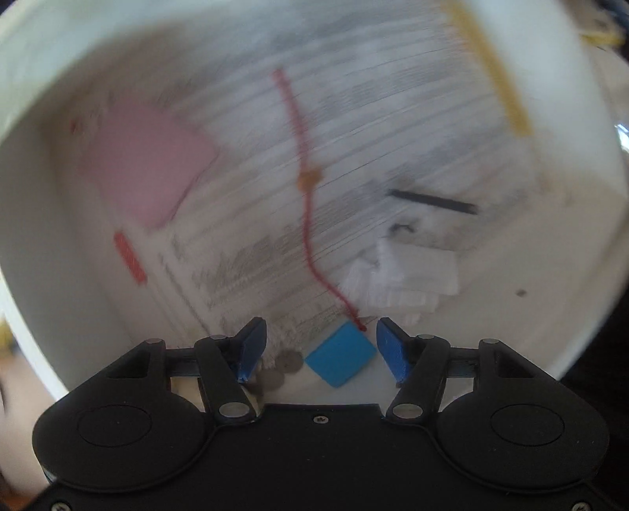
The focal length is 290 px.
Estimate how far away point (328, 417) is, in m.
0.06
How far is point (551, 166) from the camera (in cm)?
21.0
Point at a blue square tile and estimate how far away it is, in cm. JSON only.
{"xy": [340, 359], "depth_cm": 18.9}
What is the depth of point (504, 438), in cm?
4.5
